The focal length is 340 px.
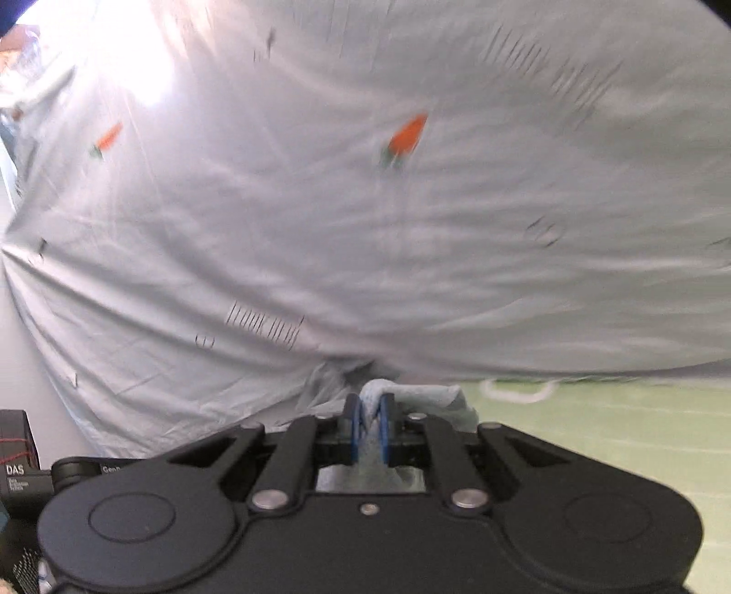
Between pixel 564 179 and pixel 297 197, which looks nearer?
pixel 564 179

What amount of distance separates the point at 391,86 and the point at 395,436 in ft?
1.011

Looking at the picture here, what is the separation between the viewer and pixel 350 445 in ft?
0.302

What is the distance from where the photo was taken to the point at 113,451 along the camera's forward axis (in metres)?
0.333

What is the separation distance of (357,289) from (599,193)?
0.922 ft

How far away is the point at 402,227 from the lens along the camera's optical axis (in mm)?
342

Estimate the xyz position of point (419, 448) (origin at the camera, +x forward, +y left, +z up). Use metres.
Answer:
(0.090, -0.013, -0.037)

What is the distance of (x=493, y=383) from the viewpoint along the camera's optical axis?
387mm

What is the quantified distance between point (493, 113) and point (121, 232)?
1.452 feet

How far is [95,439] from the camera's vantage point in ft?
1.056

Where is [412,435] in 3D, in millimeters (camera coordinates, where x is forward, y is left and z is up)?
(95, -12, -35)

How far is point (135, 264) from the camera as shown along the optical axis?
36.2 centimetres

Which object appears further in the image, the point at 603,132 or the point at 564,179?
the point at 564,179

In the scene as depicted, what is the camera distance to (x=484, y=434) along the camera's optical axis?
0.085 meters

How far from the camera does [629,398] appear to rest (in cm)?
26.3

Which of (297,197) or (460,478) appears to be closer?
(460,478)

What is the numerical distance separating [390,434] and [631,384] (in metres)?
0.319

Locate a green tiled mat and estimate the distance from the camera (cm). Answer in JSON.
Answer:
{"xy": [617, 434], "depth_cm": 24.2}
